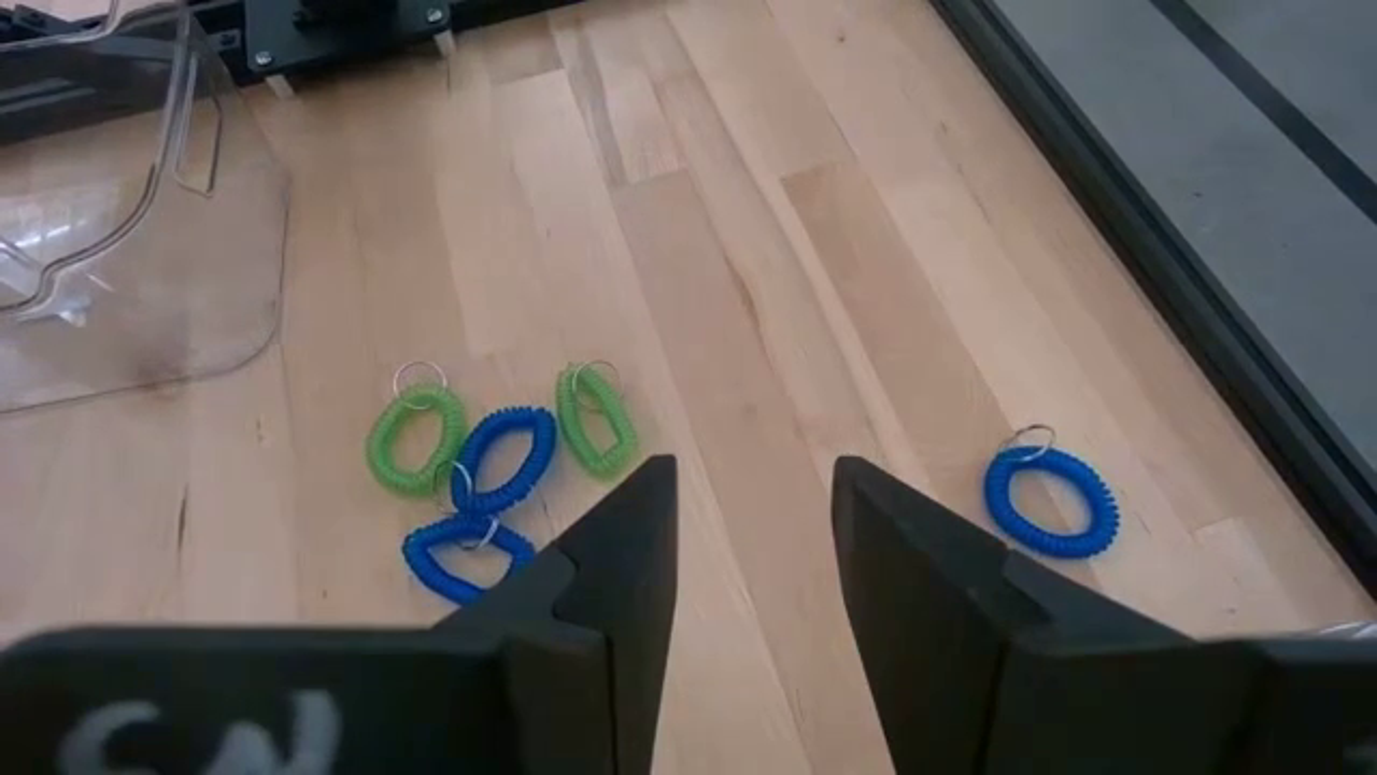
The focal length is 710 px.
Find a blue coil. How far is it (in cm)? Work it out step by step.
Location: (1025, 459)
Opposite edges: (986, 478), (1117, 527)
Span in pixels = √((1117 − 986)² + (527 − 478)²) = 140 px
Actual span ≈ 5.7 cm
Distance = focal length × actual span / span in pixels = 710 × 5.7 / 140 = 28.9 cm
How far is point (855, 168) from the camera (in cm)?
40.8
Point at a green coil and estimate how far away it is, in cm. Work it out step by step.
Location: (422, 397)
Opposite edges: (390, 489), (442, 385)
Span in pixels = √((442 − 390)² + (489 − 385)²) = 116 px
Actual span ≈ 5.5 cm
Distance = focal length × actual span / span in pixels = 710 × 5.5 / 116 = 33.7 cm
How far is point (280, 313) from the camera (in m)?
0.376
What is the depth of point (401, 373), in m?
0.355
